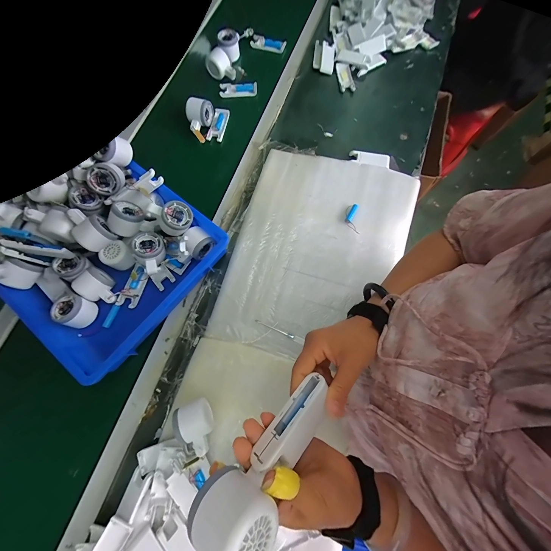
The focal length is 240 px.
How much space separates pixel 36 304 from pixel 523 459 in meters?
0.715

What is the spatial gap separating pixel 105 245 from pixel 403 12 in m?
1.034

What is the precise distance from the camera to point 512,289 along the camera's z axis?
0.194m

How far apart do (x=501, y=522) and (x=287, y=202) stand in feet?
1.802

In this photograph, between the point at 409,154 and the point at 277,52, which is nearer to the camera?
the point at 409,154

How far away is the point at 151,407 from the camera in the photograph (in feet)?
1.531

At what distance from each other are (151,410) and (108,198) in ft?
1.428

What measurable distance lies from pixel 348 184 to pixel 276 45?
522mm

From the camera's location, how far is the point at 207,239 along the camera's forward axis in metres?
0.501

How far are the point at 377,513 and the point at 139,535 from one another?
0.407 m

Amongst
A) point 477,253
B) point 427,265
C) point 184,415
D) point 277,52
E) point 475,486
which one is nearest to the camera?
point 475,486

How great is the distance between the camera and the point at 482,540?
0.174 meters

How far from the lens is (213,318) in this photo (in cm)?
50.9

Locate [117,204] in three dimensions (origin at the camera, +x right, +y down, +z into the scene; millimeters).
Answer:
(-313, -139, 478)

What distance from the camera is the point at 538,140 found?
4.599ft

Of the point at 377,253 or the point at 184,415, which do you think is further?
the point at 377,253

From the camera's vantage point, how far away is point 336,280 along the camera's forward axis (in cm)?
53.8

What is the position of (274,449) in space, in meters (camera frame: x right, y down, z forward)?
(-0.001, 0.158, 0.219)

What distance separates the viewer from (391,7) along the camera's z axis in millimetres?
696

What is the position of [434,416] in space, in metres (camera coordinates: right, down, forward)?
(0.145, 0.129, 0.221)

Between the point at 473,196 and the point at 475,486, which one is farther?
the point at 473,196

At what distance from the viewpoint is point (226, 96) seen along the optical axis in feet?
2.244

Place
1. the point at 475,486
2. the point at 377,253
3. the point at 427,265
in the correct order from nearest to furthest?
1. the point at 475,486
2. the point at 427,265
3. the point at 377,253
